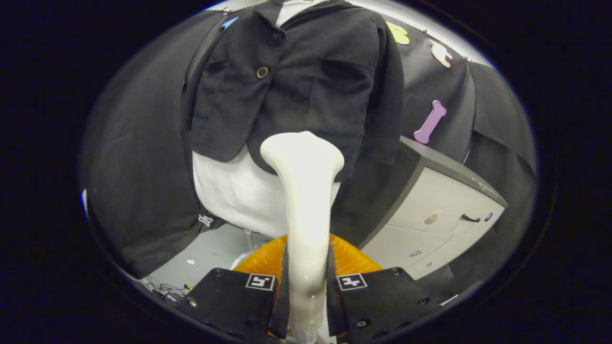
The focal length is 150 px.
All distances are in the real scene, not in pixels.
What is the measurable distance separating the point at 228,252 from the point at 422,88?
5.684ft

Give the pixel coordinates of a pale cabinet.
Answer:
(444, 209)

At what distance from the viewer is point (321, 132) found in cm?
22.9

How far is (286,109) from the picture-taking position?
0.728ft

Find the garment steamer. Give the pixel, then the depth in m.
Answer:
[306, 201], 0.127 m

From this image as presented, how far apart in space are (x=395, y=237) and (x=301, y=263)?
0.877ft

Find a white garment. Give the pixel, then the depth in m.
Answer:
[234, 195], 0.285 m

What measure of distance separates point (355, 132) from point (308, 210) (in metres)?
0.17

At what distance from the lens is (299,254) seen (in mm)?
102

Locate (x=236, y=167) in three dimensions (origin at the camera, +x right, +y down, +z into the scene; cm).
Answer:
(-13.8, -1.5, 26.4)

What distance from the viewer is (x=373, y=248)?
291 millimetres

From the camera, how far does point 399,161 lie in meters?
0.24

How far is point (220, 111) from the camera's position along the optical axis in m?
0.22

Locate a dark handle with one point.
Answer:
(468, 219)

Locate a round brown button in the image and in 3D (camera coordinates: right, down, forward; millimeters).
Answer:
(262, 72), at (-83, -201, 197)

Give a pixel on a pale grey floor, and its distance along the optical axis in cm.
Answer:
(210,253), 82.6 cm

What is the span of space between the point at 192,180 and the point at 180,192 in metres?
0.15

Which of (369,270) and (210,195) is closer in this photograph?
(369,270)

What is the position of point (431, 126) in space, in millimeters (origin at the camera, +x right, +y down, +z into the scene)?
(689, -312, 622)

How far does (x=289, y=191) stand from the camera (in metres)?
0.14

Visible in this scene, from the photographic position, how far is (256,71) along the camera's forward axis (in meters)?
0.20

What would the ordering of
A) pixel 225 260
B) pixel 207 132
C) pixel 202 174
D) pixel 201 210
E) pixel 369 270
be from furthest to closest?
pixel 201 210
pixel 225 260
pixel 202 174
pixel 207 132
pixel 369 270

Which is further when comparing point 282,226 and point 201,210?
point 201,210
